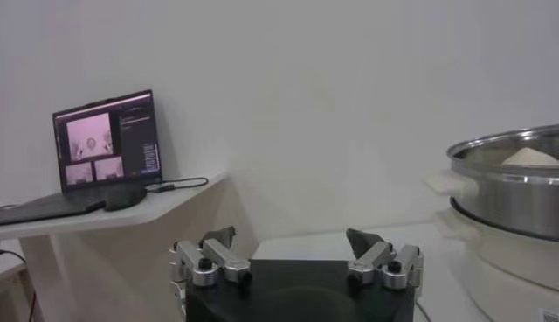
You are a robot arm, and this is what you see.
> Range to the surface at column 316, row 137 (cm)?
72.8 centimetres
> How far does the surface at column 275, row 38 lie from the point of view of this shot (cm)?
71.5 centimetres
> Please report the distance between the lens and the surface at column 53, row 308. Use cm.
80.5 centimetres
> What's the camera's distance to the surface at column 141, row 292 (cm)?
93.5 centimetres
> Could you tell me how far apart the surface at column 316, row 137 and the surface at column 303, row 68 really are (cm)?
17.3 centimetres
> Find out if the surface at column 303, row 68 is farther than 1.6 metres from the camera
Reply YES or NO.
NO
